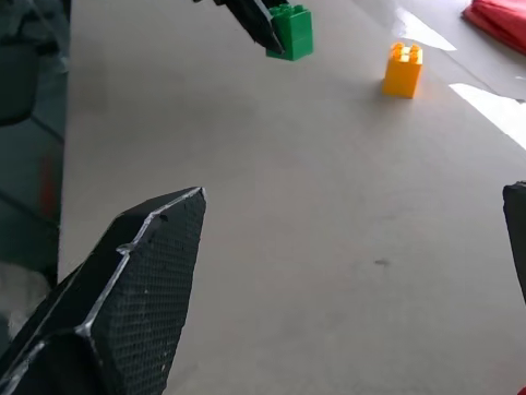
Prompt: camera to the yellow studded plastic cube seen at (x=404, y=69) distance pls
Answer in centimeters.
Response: 39.4 centimeters.

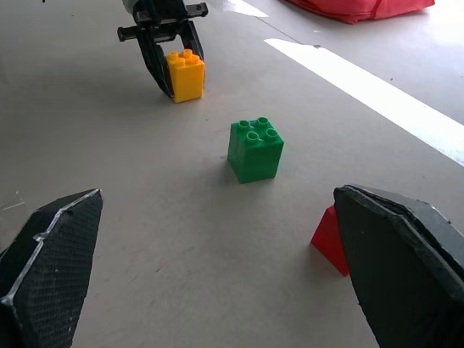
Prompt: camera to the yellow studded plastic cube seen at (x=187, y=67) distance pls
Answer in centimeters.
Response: 31.6 centimeters.

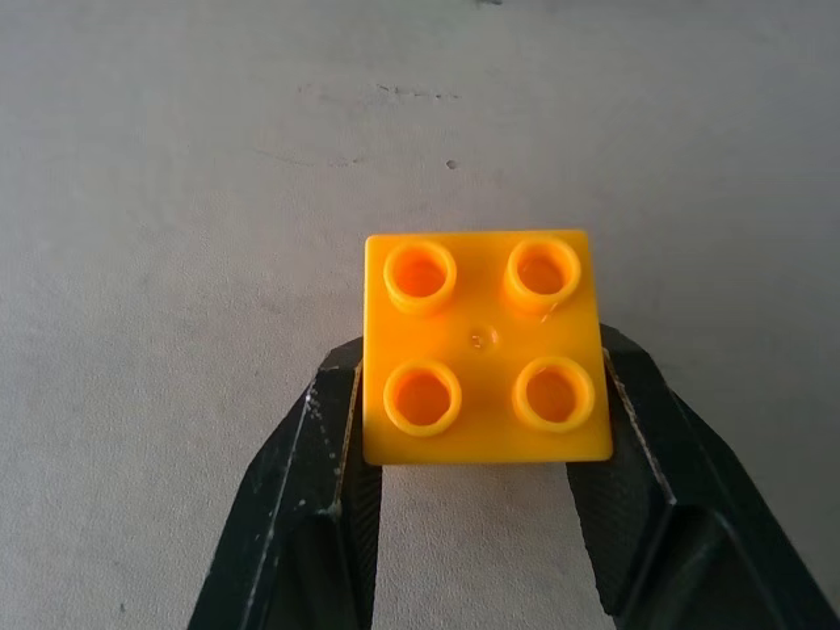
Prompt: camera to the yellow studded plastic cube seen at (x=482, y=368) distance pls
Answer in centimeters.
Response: 7.3 centimeters.

